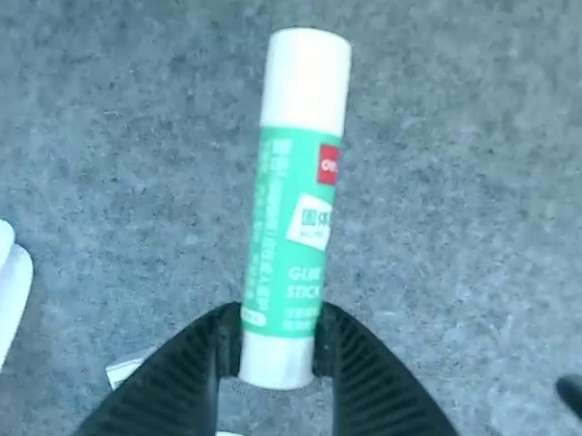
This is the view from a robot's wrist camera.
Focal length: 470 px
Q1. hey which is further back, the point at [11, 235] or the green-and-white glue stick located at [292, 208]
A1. the point at [11, 235]

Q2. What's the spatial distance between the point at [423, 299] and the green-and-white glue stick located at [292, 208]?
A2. approximately 88mm

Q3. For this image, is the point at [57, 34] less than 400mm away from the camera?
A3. yes

